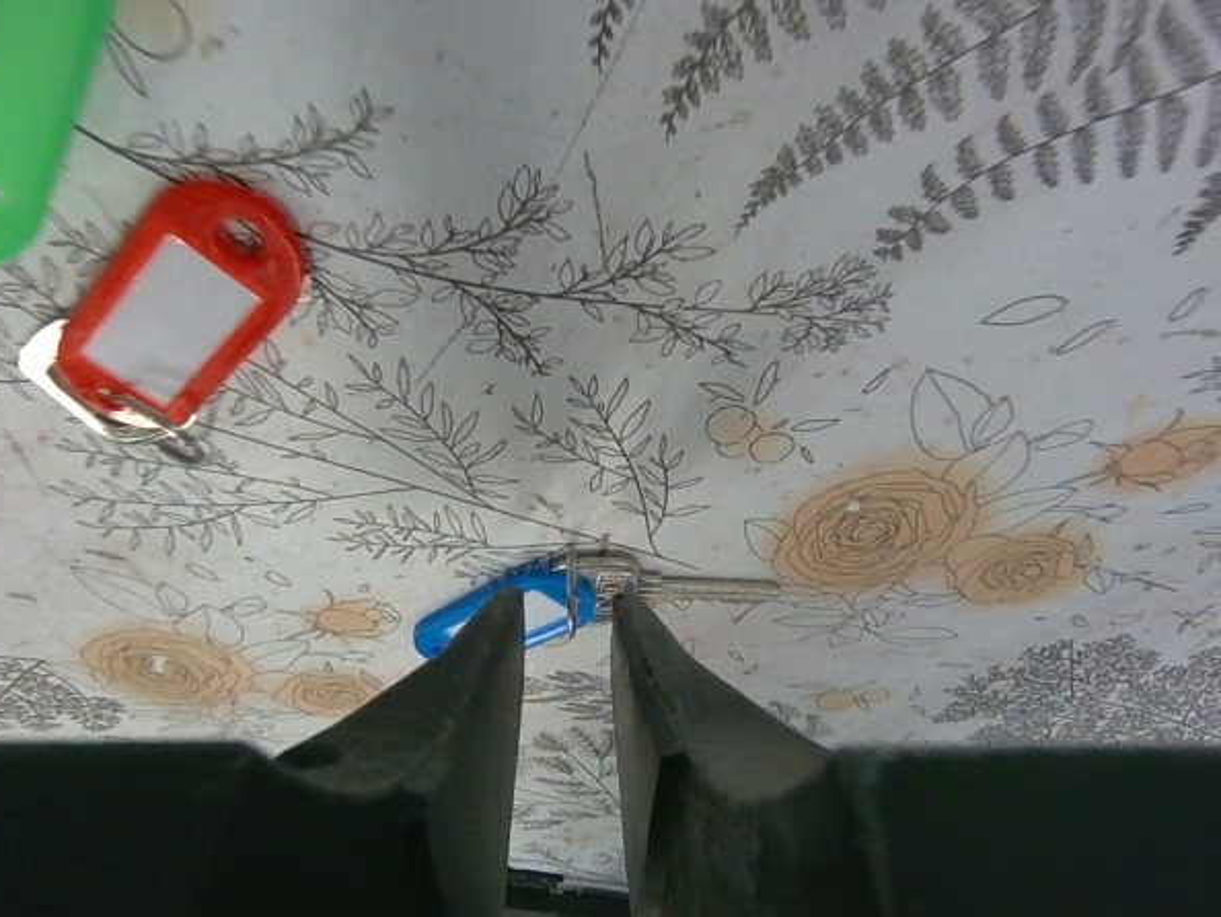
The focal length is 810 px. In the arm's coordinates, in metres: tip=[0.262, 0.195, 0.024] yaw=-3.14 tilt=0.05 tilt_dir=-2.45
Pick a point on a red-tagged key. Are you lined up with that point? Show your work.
Red-tagged key: pixel (204, 276)
Spot straight below the gripper: (563, 524)
Gap right in the picture ~ -0.050 m
Gap up in the picture ~ 0.062 m
Picture right, in the arm's axes = (cos(yaw), sin(yaw)) = (cos(-3.14), sin(-3.14)) = (-1.000, -0.002)
Picture up, in the arm's axes = (-sin(yaw), cos(yaw)) = (0.002, -1.000)
Move = gap right * picture right + gap up * picture up = -0.050 * (-1.000, -0.002) + 0.062 * (0.002, -1.000) = (0.050, -0.062) m
New position = tip + move = (0.262, 0.195) + (0.050, -0.062) = (0.312, 0.133) m
Distance to move = sqrt(0.050**2 + (-0.062)**2) = 0.080 m
Lined up (within 0.02 m)? 0.080 >= 0.02, so no
